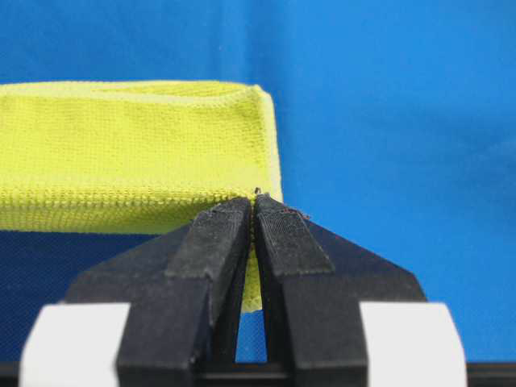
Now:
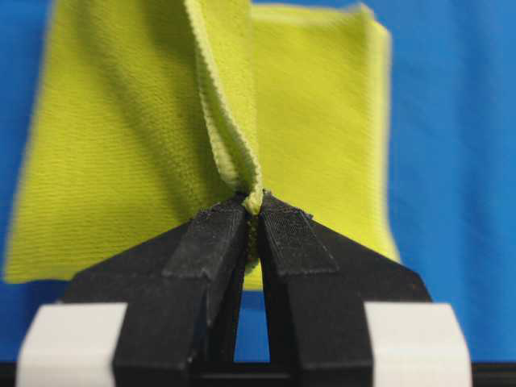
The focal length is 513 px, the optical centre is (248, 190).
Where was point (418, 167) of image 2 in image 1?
hidden
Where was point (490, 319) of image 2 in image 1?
out of view
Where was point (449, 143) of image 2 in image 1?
hidden
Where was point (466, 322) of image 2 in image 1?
out of view
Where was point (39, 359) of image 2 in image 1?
on the gripper
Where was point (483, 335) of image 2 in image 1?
out of view
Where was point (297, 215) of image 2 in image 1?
on the gripper
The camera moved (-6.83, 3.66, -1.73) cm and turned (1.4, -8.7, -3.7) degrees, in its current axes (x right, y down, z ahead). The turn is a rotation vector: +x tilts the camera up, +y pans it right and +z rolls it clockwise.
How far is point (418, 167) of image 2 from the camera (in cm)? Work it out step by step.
Same point in image 1: hidden, so can't triangulate
Depth ≈ 21.6 cm
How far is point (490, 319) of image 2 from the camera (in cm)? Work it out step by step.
Same point in image 1: out of view, so can't triangulate
Depth ≈ 19.9 cm
